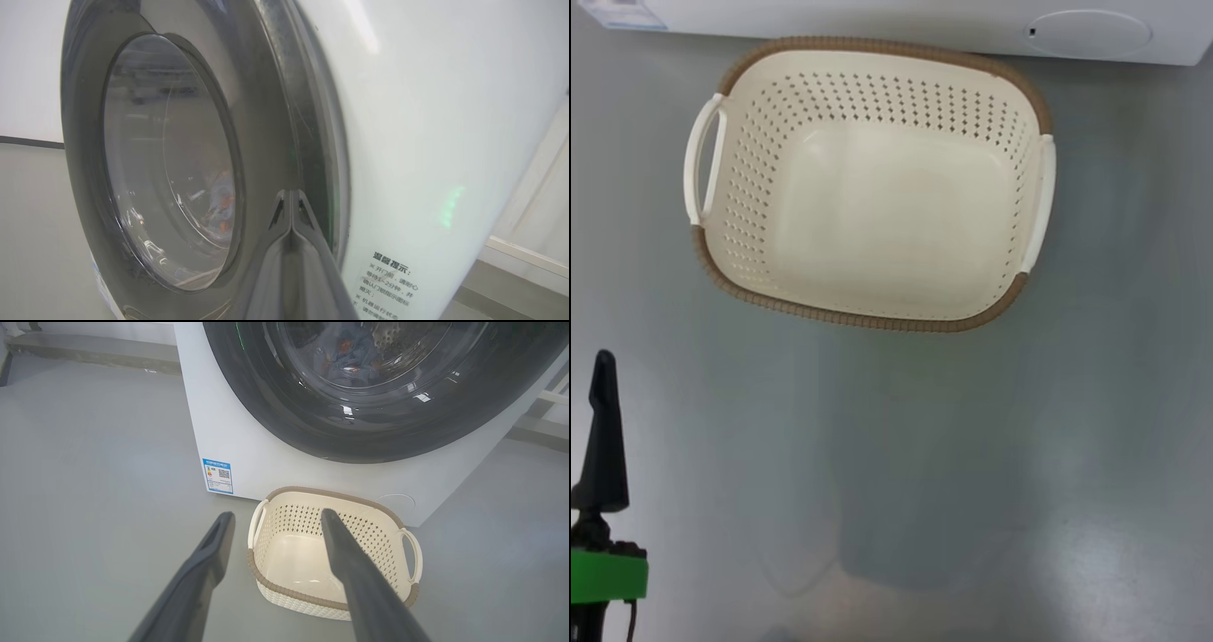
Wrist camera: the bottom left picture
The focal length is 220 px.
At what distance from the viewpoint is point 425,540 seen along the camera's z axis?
0.56 metres

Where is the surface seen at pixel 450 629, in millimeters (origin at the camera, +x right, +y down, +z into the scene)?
(325, 300, 411)

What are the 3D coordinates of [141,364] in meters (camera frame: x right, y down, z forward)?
(-0.710, -0.560, 1.054)

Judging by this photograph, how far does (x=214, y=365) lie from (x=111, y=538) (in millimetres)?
439

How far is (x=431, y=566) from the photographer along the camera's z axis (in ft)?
1.67

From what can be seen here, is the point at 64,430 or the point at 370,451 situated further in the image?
the point at 64,430

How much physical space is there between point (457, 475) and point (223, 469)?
50.8cm

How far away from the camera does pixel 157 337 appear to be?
1.08 m

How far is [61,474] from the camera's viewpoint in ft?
1.93

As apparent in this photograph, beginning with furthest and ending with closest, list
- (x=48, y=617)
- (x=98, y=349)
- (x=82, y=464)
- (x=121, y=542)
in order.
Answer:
(x=98, y=349) → (x=82, y=464) → (x=121, y=542) → (x=48, y=617)

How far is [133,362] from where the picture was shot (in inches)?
40.80

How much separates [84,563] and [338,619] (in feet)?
1.69

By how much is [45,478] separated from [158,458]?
0.985 ft

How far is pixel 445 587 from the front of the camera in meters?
0.47

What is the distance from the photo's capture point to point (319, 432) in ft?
1.23

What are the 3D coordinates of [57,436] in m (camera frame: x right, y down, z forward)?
(-0.766, -0.138, 0.694)

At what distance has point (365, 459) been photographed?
0.39 metres

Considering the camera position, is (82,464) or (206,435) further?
(82,464)

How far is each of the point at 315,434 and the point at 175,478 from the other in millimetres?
452

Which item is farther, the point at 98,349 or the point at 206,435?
the point at 98,349

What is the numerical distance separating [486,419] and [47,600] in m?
0.81

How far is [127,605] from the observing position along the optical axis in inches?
15.21

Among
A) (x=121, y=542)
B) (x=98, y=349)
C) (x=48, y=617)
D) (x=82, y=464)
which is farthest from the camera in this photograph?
(x=98, y=349)
